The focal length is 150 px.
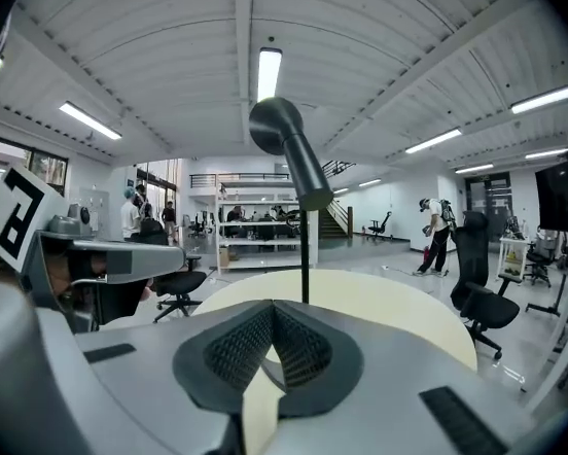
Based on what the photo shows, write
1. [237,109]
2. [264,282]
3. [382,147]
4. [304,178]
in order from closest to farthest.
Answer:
[304,178]
[264,282]
[237,109]
[382,147]

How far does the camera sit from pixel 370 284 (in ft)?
2.707

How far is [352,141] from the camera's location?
332.9cm

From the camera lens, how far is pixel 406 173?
4.332m

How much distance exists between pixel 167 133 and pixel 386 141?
16.415ft

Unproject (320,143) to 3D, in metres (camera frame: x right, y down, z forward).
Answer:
(0.924, -2.069, 3.542)

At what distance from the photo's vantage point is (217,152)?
3.358 metres

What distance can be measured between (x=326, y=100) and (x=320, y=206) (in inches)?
106.62

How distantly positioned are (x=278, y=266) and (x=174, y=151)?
3.772 metres

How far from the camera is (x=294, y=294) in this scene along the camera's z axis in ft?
2.623

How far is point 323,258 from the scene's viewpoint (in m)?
4.132

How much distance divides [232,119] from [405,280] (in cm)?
440.0

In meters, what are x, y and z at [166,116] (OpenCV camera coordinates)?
(-2.053, -1.950, 1.954)

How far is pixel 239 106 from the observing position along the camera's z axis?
2.076 meters

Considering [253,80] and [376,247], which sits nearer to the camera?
[253,80]

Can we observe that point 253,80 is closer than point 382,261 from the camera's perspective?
Yes

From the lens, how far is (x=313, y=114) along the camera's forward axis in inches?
93.84

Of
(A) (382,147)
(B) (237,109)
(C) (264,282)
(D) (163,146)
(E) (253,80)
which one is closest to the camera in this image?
(C) (264,282)

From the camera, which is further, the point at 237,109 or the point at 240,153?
the point at 240,153

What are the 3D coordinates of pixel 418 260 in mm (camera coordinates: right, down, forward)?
(3561, 901, 3428)

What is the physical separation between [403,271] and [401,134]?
2971 millimetres

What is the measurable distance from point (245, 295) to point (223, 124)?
3.101m

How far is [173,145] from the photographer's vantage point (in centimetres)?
304.2
